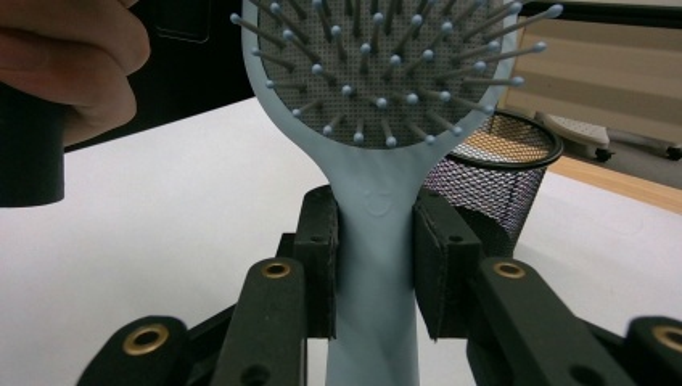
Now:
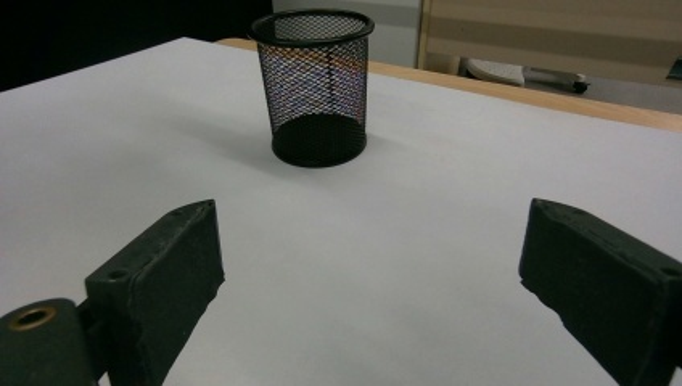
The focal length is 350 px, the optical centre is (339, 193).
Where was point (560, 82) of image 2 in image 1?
[650, 145]
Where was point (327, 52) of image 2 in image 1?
[516, 174]
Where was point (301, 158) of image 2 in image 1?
hidden
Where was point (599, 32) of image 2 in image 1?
out of view
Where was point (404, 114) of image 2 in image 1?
[546, 216]
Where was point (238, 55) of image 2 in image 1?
hidden
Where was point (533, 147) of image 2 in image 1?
out of view
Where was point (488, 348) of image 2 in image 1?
out of view
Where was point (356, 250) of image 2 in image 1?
out of view
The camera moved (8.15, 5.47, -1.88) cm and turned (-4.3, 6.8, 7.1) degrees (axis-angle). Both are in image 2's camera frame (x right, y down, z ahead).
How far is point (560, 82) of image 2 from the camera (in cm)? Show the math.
Same point in image 1: (650, 145)
Lens distortion: small
Corrected for the turn = (650, 145) rotated by (4.3, -6.8, -7.1) degrees = (578, 90)
Shift in x = 578 − 560 = 18 px
Pixels from centre = 578 − 339 = 239 px
Depth = (focal length × move right − pixels from centre × move ahead) ÷ shift = (350 × 8.15 − 239 × (-1.88)) ÷ 18 = (2852.5 − (-449.32)) ÷ 18 = 3301.82 ÷ 18 = 183.4 cm
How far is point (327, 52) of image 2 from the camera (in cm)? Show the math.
Same point in image 1: (516, 174)
Lens distortion: small
Corrected for the turn = (516, 174) rotated by (4.3, -6.8, -7.1) degrees = (463, 131)
Shift in x = 463 − 327 = 136 px
Pixels from centre = 463 − 339 = 124 px
Depth = (focal length × move right − pixels from centre × move ahead) ÷ shift = (350 × 8.15 − 124 × (-1.88)) ÷ 136 = (2852.5 − (-233.12)) ÷ 136 = 3085.62 ÷ 136 = 22.7 cm
